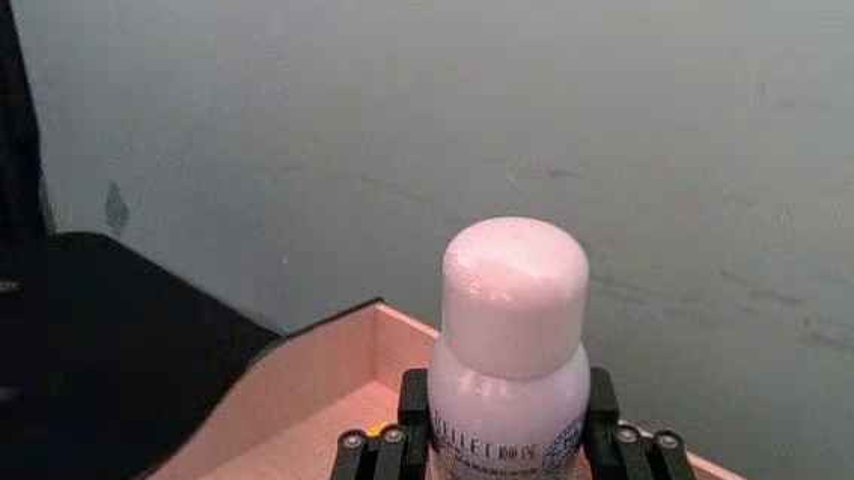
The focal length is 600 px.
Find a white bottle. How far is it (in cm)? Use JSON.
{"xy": [509, 367], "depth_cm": 13.1}
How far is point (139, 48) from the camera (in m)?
0.621
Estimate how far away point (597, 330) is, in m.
0.369
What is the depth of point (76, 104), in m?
0.739
